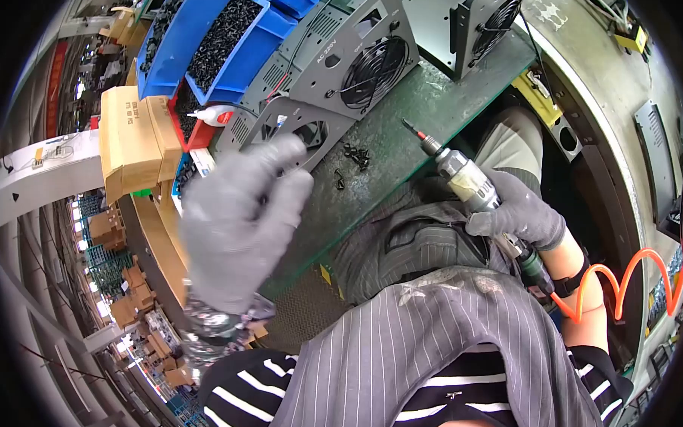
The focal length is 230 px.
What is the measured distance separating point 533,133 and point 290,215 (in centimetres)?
48.2

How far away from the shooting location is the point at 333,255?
51.8cm

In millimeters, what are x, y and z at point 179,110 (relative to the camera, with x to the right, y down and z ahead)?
(-369, -236, 396)

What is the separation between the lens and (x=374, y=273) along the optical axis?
386mm

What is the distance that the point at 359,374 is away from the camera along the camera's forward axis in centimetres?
16.4

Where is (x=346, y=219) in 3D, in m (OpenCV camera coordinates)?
(0.007, 0.008, 0.331)

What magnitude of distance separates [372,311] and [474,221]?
14.1 centimetres

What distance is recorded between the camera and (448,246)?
1.066 feet

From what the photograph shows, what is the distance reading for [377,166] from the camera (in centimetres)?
29.4

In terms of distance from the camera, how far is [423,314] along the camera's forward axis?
0.201m

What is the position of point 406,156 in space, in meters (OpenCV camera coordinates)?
(0.081, -0.071, 0.276)

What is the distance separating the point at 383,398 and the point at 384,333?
69mm

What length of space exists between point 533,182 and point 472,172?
0.244 meters

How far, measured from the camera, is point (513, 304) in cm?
17.9

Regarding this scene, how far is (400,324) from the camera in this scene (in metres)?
0.210

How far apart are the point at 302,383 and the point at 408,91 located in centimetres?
34.0

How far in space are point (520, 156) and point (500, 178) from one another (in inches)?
8.33

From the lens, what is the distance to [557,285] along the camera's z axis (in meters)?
0.193
